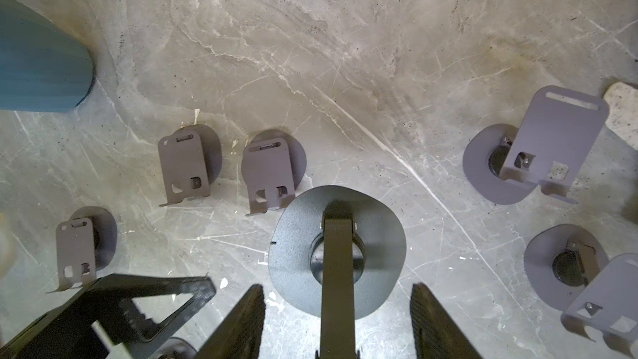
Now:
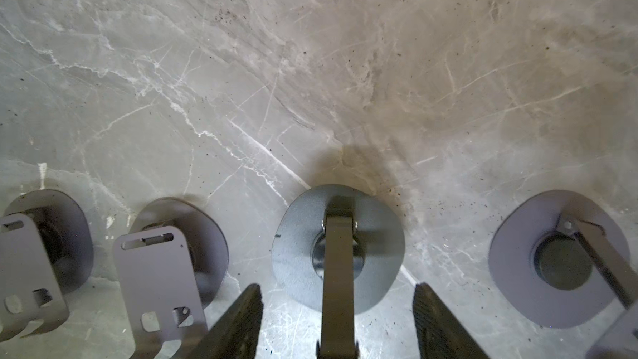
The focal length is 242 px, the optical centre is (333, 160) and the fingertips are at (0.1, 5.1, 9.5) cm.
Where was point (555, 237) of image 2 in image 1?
[500, 147]
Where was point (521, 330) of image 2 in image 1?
[483, 207]
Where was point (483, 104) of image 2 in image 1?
[457, 76]
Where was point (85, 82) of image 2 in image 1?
[229, 63]
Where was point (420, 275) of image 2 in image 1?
[422, 174]
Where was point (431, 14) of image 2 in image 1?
[427, 30]
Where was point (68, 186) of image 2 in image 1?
[211, 122]
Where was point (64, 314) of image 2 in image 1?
[207, 193]
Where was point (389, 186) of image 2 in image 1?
[404, 121]
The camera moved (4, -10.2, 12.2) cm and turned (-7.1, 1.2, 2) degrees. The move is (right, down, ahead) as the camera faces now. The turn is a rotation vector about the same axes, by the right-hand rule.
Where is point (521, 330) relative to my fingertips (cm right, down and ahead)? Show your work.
In image 1: (483, 207)
Lens distortion: small
With the camera's turn undone = (483, 207) rotated by (7.1, -1.2, -2) degrees = (475, 171)
Shift in y = 171 - 330 = -159 px
Pixels from centre = 171 - 160 = 11 px
Depth = (focal length · move down - pixels from centre · move ahead) / shift = (242 · (-10.2) - 11 · 12.2) / (-159) = (-2468.4 - 134.2) / (-159) = -2602.6 / (-159) = 16.4 cm
Right of the camera ≈ 12.8 cm
Down from the camera ≈ 10.8 cm
From the fingertips = (right, down, depth) - fingertips = (12.8, 10.8, 16.4) - (0.1, 5.1, 9.5) = (12.7, 5.7, 6.9) cm
Between the fingers? no
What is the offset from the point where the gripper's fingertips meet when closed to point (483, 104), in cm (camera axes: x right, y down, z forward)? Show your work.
In image 1: (457, 76)
Lens distortion: small, but non-square pixels can throw off triangulation
Depth ≈ 16.5 cm
Right of the camera ≈ 10.2 cm
Down from the camera ≈ -3.5 cm
From the fingertips = (right, down, depth) - fingertips = (10.2, -3.5, 16.5) - (0.1, 5.1, 9.5) = (10.1, -8.6, 7.0) cm
Between the fingers? no
